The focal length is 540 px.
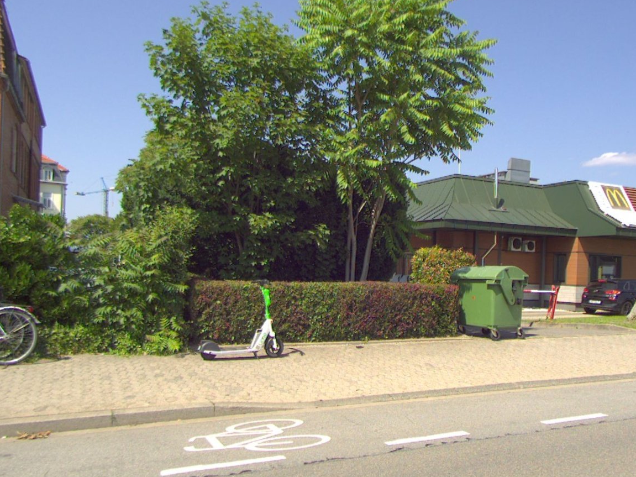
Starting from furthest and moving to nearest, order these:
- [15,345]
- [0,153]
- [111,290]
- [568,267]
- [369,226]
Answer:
1. [0,153]
2. [568,267]
3. [369,226]
4. [111,290]
5. [15,345]

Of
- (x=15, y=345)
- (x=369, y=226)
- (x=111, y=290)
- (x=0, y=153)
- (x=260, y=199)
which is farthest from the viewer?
(x=0, y=153)

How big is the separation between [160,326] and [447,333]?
5.49 metres

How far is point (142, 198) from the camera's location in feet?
30.4

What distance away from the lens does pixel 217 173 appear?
396 inches

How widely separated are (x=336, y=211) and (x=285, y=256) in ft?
4.66

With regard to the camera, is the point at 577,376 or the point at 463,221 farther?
the point at 463,221

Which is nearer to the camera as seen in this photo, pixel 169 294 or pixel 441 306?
pixel 169 294

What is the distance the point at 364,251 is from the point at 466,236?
11929 millimetres

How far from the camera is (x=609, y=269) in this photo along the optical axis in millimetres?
23559

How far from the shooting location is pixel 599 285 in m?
21.0

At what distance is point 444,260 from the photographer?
66.9 feet

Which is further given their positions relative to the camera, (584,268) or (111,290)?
(584,268)

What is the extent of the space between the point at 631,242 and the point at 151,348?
915 inches

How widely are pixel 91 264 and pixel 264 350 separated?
2.98 meters

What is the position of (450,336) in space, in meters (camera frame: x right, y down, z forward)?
(2.53, 1.81, 10.28)

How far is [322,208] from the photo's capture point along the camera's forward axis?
11.5m

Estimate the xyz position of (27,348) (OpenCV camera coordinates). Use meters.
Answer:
(-3.83, 1.40, 7.20)

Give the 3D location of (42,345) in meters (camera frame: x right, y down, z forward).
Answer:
(-3.87, 1.44, 7.66)

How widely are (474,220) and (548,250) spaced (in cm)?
538

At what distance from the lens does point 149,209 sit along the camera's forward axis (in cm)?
926

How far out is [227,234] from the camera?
513 inches

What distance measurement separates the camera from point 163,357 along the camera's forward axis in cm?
823
